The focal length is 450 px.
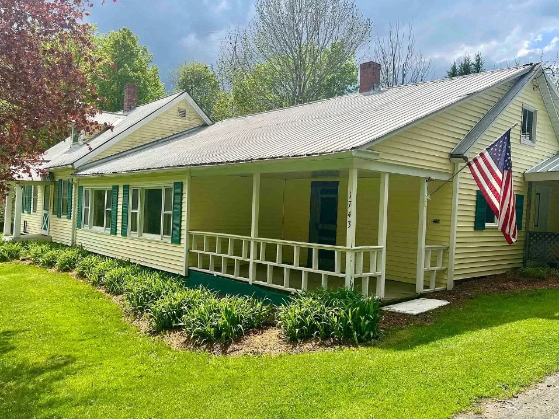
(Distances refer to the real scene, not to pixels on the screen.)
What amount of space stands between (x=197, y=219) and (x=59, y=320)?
150 inches

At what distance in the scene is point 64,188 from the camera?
1845 cm

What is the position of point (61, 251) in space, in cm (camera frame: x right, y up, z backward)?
(-758, -145, -1575)

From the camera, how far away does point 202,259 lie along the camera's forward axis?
11473 mm

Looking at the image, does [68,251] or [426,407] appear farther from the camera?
[68,251]

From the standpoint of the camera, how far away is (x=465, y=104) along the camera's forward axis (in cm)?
1022

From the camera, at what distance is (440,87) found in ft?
38.0

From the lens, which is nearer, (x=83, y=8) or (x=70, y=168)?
(x=83, y=8)

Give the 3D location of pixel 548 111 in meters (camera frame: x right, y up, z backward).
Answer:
(7.59, 2.77, -12.77)

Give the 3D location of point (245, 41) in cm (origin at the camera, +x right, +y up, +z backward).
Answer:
(-247, 1206, -3238)

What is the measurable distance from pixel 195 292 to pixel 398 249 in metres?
4.75

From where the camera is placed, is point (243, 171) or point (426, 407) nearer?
point (426, 407)

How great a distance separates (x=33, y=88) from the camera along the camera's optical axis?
24.5 feet

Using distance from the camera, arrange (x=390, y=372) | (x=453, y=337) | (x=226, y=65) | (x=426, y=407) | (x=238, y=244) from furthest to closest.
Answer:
(x=226, y=65) → (x=238, y=244) → (x=453, y=337) → (x=390, y=372) → (x=426, y=407)

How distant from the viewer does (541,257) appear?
39.2 feet

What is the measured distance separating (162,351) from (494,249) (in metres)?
8.30

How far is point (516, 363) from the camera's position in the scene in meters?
5.39

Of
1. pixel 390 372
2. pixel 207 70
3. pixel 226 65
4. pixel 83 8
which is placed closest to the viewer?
pixel 390 372

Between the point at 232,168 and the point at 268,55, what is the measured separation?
75.8 feet

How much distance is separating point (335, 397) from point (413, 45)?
31.6 metres

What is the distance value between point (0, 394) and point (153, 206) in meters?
7.30

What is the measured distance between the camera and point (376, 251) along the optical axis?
320 inches

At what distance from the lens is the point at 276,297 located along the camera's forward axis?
28.8ft
